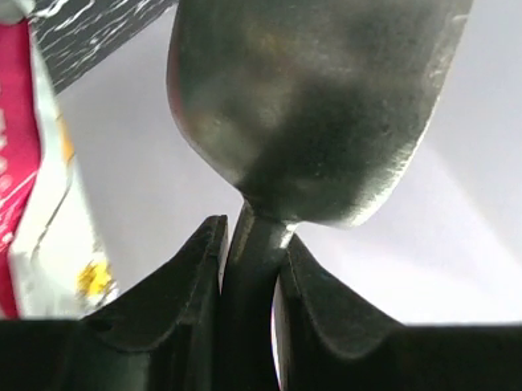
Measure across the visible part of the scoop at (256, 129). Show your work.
True size ≈ 4.8 cm
Opposite edges: (170, 104), (402, 172)
Apparent size = √((402 − 170)² + (172 − 104)²) = 242 px
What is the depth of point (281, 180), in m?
0.098
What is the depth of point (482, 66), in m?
0.687
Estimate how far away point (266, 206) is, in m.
0.105
